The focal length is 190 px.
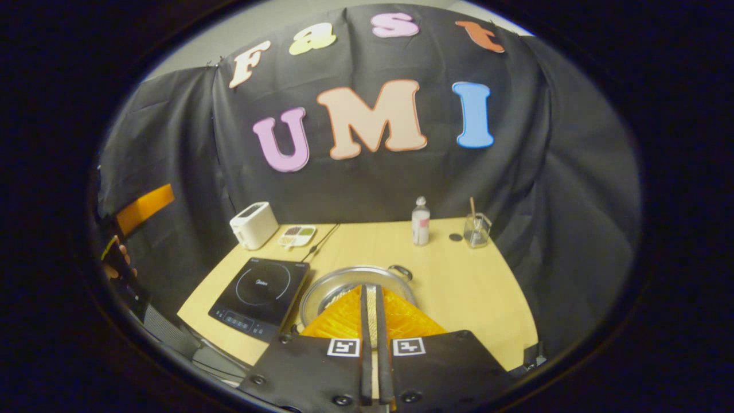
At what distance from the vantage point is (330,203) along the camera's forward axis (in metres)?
0.812

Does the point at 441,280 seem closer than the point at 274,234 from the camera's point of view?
Yes

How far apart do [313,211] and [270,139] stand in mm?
438

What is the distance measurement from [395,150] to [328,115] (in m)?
0.303

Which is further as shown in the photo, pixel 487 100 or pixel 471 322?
pixel 487 100

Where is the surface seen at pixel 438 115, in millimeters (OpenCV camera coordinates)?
(263, -408, 563)

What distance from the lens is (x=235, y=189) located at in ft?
2.737

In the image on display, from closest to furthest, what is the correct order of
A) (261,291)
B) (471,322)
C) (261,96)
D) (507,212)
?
(471,322)
(261,291)
(261,96)
(507,212)

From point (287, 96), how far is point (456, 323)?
1051mm

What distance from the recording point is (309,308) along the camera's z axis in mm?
398

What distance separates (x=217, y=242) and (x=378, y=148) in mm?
1065

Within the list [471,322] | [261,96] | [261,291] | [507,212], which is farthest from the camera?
[507,212]

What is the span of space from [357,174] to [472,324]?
0.713m

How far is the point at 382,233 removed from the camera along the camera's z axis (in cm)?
77.9

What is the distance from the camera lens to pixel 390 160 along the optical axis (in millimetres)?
684

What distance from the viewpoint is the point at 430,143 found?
632mm

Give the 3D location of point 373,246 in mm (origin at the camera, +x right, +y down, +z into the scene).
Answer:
(19, 159, 705)

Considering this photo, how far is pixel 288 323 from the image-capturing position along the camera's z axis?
1.243 feet

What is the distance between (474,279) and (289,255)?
2.299ft

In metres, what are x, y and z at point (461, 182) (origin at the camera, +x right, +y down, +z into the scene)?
(0.399, -0.141, 0.706)

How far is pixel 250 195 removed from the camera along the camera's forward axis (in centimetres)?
84.9

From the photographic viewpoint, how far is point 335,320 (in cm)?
8.8

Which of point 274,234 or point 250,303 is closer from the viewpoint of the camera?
point 250,303
